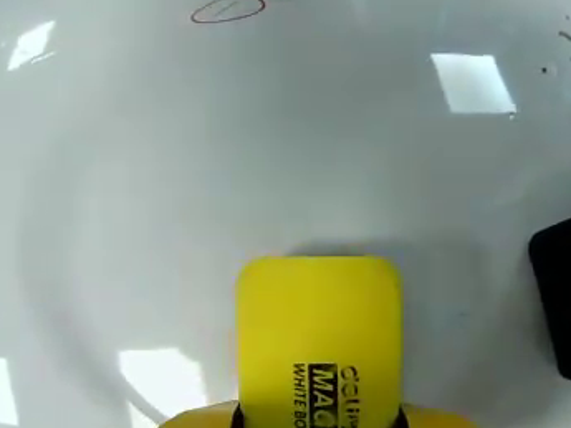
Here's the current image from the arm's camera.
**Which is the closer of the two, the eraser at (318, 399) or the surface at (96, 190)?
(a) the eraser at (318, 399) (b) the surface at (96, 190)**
(a)

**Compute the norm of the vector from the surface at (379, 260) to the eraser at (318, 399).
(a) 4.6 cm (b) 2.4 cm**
(a)

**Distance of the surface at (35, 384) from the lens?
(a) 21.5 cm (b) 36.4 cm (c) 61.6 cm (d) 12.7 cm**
(d)

